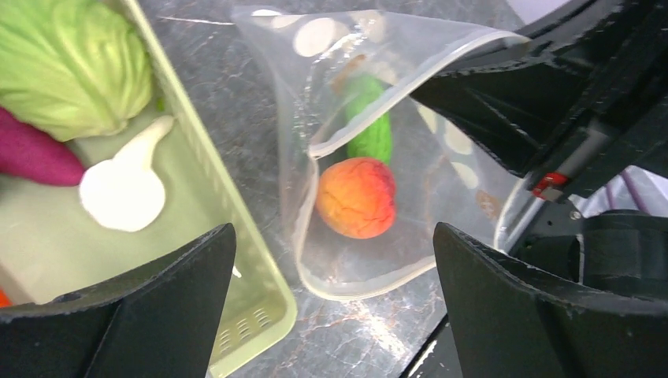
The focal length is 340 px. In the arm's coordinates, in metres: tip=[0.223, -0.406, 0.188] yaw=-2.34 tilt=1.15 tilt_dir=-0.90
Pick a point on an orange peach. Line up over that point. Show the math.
Orange peach: at (355, 189)
Going straight down, the gripper lands at: (280, 256)
Offset right in the picture ≈ 0.037 m
Offset up in the picture ≈ 0.042 m
Picture right, in the arm's axes = (cos(yaw), sin(yaw)) = (cos(-2.34), sin(-2.34)) = (-0.696, -0.718)
Picture up, in the arm's axes = (-sin(yaw), cos(yaw)) = (0.718, -0.696)
Move = offset right × picture right + offset up × picture up = 0.037 × (-0.696, -0.718) + 0.042 × (0.718, -0.696) = (0.004, -0.056) m
Target = tip + move = (0.223, -0.406) + (0.004, -0.056) = (0.227, -0.462) m
Distance to move = √(0.004² + (-0.056)²) = 0.056 m
Lined up before the move (within 0.02 m)? 0.056 ≥ 0.02, so no
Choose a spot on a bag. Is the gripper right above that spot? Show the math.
Bag: at (430, 157)
Going straight down, the gripper lands at: (280, 256)
Offset right in the picture ≈ 0.164 m
Offset up in the picture ≈ 0.113 m
Picture right, in the arm's axes = (cos(yaw), sin(yaw)) = (cos(-2.34), sin(-2.34)) = (-0.696, -0.718)
Picture up, in the arm's axes = (-sin(yaw), cos(yaw)) = (0.718, -0.696)
Move = offset right × picture right + offset up × picture up = 0.164 × (-0.696, -0.718) + 0.113 × (0.718, -0.696) = (-0.033, -0.196) m
Target = tip + move = (0.223, -0.406) + (-0.033, -0.196) = (0.190, -0.602) m
Distance to move = √((-0.033)² + (-0.196)²) = 0.199 m
Lined up (within 0.02 m)? 0.199 ≥ 0.02, so no
